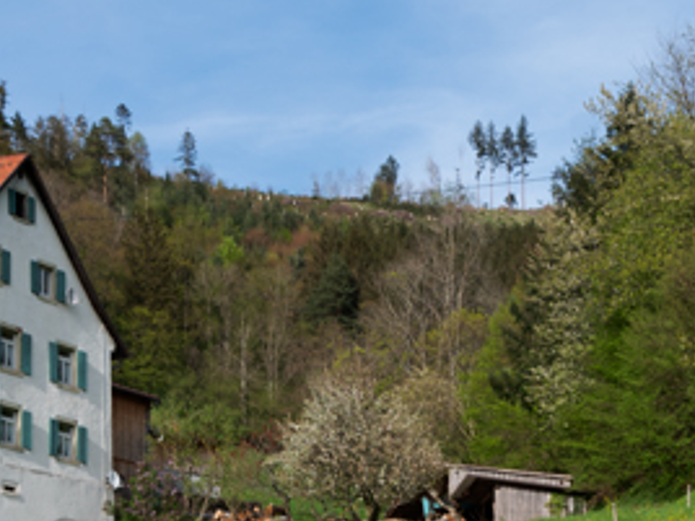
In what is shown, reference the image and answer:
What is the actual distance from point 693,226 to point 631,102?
9.71 meters

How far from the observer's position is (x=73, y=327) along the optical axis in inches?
2160

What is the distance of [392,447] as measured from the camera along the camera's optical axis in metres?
46.6

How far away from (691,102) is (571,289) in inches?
383

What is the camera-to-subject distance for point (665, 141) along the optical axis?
60.4 metres

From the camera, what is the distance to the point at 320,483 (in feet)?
153

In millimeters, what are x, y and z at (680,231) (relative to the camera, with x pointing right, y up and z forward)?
(13573, 1156, 58198)

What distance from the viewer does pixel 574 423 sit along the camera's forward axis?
58.5 metres

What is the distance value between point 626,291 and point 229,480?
19.5 m

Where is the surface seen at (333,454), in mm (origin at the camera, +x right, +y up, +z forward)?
(-355, -6070, 46169)

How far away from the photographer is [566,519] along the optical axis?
35.5 metres

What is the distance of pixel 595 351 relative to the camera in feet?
193

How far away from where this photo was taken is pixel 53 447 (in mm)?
52192

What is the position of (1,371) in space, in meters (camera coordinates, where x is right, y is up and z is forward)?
(-11.22, -3.66, 50.21)

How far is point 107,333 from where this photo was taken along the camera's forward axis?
5664 cm
